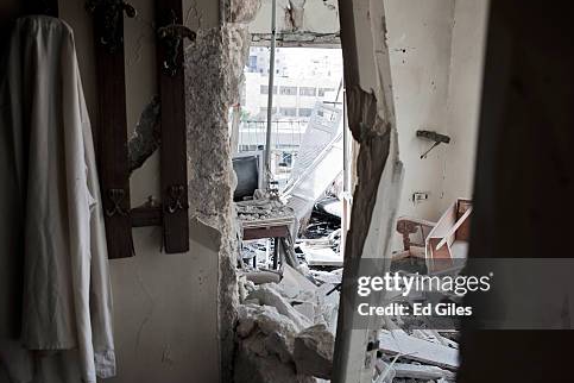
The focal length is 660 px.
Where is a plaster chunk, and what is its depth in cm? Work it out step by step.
Location: (314, 351)
Endpoints: (314, 326), (315, 376)
Size in pixels = √((315 − 314)² + (376 − 326)²) = 50 px
True size ≈ 13.3 cm
Distance = focal length × true size ÷ size in pixels = 660 × 13.3 ÷ 50 = 175.6 cm
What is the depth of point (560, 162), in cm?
69.7
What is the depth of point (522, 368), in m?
0.731
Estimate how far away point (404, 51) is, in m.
4.515
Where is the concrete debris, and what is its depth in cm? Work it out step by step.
Location: (418, 349)
Endpoints: (379, 338), (459, 360)
Size in pixels = √((459 − 379)² + (360 − 338)²) = 83 px
True size ≈ 34.2 cm
Distance = focal length × true size ÷ size in pixels = 660 × 34.2 ÷ 83 = 272.0 cm
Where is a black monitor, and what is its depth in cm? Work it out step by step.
Location: (247, 174)
Endpoints: (241, 200), (252, 151)
Size in pixels = √((252 − 241)² + (200 − 151)²) = 50 px
True size ≈ 30.4 cm
Distance = focal length × true size ÷ size in pixels = 660 × 30.4 ÷ 50 = 401.3 cm
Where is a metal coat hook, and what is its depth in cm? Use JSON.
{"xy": [111, 18], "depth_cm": 175.1}
